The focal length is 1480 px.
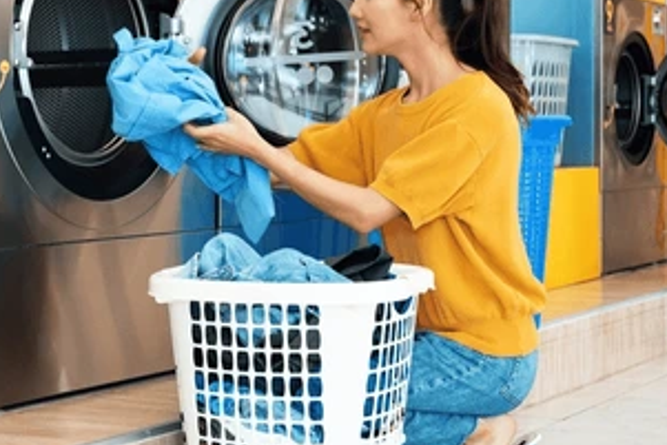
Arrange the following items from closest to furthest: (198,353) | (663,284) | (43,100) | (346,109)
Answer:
1. (198,353)
2. (43,100)
3. (346,109)
4. (663,284)

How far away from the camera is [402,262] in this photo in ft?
8.96

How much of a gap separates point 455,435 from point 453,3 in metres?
0.79

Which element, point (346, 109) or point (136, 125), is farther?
point (346, 109)

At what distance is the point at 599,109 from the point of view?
204 inches

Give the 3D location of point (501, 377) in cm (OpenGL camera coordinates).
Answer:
(30, -28, -267)

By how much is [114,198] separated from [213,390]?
689 mm

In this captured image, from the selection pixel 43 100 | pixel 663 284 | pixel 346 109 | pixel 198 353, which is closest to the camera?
pixel 198 353

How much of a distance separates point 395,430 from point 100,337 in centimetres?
72

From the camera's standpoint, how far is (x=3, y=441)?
2412 mm

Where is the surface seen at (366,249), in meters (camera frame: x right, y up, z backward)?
(0.06, -0.04, -2.49)

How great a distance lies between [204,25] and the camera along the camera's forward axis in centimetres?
311

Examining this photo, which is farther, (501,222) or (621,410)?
(621,410)

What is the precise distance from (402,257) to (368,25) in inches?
16.9

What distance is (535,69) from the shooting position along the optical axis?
477 centimetres

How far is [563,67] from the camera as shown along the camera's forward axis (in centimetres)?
495

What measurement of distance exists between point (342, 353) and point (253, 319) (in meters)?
0.15

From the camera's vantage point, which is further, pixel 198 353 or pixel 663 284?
pixel 663 284

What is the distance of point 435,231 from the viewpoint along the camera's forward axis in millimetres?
2637

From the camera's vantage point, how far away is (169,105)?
7.89 feet

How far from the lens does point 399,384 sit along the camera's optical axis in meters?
2.47

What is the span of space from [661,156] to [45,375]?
339 centimetres

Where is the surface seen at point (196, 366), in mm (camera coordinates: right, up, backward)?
(-218, -229, -2353)
